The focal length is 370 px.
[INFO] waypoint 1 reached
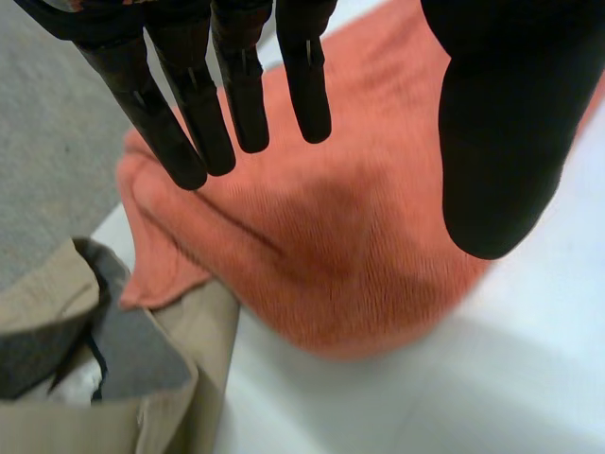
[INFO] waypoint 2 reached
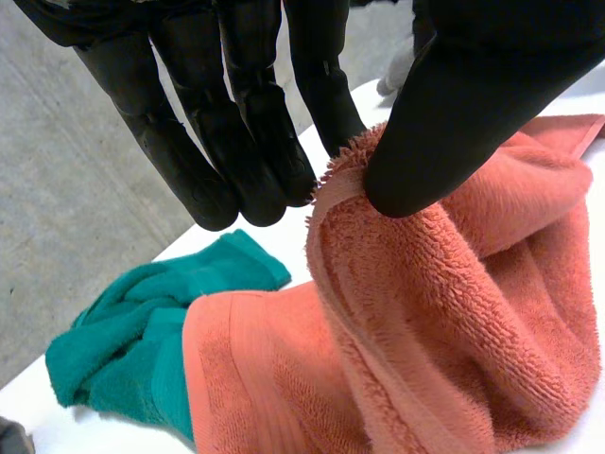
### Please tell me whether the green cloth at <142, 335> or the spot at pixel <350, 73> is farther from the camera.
spot at pixel <350, 73>

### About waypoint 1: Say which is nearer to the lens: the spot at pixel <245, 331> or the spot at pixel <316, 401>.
spot at pixel <316, 401>

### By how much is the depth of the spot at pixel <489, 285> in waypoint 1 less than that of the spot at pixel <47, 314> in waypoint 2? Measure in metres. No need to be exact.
0.39

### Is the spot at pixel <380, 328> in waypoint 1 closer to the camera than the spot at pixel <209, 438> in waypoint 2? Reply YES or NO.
YES

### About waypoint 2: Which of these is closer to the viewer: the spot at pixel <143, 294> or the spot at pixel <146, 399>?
spot at pixel <146, 399>

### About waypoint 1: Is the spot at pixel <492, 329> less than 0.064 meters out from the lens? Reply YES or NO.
NO

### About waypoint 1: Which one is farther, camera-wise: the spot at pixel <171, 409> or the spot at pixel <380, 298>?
spot at pixel <380, 298>

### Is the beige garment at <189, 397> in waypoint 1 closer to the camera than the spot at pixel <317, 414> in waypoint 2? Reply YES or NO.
YES

